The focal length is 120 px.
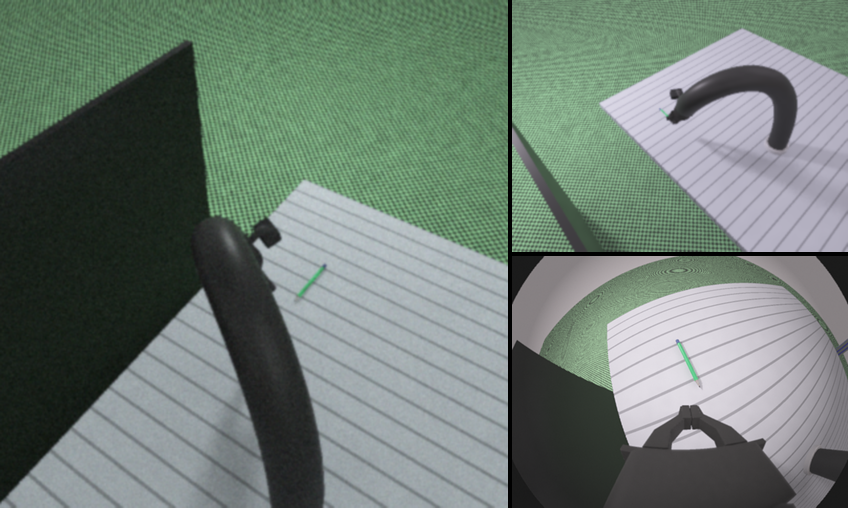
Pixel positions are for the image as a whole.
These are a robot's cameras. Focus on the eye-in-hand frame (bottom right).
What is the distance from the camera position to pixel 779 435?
16.0 cm

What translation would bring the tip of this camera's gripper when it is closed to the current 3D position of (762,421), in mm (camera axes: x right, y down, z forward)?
(152, 43, 36)

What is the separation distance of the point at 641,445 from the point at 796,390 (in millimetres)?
377

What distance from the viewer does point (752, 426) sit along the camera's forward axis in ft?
0.583

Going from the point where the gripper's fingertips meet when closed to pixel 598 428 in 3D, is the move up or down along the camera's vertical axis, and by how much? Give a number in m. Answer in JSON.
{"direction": "down", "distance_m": 0.203}

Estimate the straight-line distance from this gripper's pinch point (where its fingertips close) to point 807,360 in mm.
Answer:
406

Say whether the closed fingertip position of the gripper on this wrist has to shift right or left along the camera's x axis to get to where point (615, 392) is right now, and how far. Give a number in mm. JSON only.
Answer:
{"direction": "left", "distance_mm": 158}

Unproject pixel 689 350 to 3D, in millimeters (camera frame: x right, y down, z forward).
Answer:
(21, -68, 240)

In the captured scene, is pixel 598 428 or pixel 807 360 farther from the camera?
pixel 598 428

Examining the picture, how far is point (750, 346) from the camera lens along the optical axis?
228 mm

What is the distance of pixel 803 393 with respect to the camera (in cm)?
17.4

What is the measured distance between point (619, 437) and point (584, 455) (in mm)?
310

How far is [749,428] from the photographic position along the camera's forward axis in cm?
17.8

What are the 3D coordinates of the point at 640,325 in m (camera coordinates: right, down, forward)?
(-0.112, -0.159, 0.284)

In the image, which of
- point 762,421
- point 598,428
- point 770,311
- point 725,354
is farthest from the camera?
point 598,428

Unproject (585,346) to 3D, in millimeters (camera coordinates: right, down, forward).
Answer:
(-1362, -502, 1205)

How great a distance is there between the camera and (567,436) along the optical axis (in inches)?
9.93

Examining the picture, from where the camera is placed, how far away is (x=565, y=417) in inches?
11.10

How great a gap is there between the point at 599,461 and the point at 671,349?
56.1cm

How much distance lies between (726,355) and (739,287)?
37.4 cm

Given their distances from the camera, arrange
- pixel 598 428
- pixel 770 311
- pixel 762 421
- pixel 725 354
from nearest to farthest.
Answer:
pixel 762 421, pixel 725 354, pixel 770 311, pixel 598 428

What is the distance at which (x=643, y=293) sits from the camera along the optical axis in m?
1.420

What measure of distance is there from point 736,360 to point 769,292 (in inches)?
19.54

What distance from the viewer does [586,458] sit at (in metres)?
0.286

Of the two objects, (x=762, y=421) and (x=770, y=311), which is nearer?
(x=762, y=421)

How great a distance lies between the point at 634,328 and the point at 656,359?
137mm
